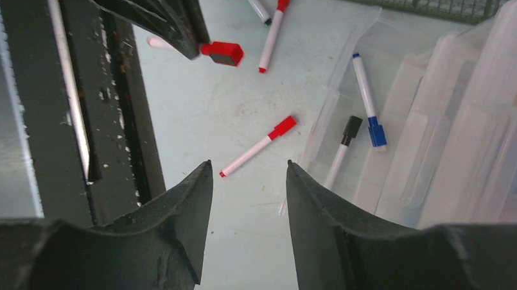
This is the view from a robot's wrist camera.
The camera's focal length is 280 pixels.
Q: quick one: gripper goes right, does it move away from the blue-capped marker at (375, 127)?
A: Nope
Q: In the frame, are the jaws right or left of the red marker at (226, 52)?
A: Right
Q: Name the horizontal side of the red-capped marker at (288, 123), as seen in the picture, where the gripper is.
A: Left
Q: Judging by the image, which way, down or up, should the blue-capped marker at (375, 127) go to reach the red marker at (226, 52)?
A: Up
